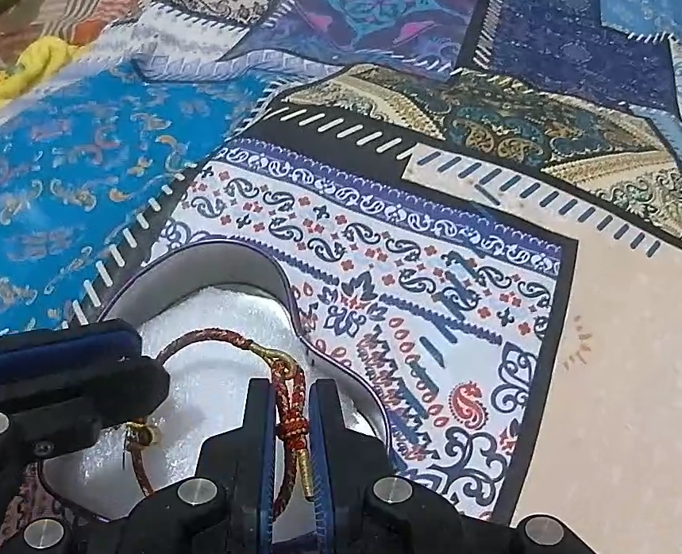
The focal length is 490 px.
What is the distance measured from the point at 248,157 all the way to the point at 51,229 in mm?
111

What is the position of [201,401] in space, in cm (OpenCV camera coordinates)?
(-4.2, 3.8, 14.2)

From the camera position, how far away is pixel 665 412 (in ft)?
0.524

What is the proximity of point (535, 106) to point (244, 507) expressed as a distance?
295 mm

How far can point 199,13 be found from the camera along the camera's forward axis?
42.6 centimetres

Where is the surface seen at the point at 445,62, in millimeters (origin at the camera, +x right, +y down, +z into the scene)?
(88, -172, 365)

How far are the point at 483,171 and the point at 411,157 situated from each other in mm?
35

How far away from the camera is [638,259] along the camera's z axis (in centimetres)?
20.0

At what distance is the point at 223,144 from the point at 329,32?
0.770 feet

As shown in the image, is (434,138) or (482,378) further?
(434,138)

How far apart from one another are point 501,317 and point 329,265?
71mm

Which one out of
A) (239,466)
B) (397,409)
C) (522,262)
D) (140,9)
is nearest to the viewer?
(239,466)

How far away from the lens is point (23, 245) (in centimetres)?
21.1

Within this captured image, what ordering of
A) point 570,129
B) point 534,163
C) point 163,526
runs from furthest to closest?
point 570,129 > point 534,163 > point 163,526

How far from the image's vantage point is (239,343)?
0.151 m

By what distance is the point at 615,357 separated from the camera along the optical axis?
0.174 meters

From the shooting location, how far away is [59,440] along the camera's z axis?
0.091 metres

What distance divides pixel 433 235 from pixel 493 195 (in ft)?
0.124

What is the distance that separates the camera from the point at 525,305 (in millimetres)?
185

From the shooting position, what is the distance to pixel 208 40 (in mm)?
413

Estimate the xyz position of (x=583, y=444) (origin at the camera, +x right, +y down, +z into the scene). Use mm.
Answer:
(89, 59, 155)

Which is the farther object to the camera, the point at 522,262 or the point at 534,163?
the point at 534,163
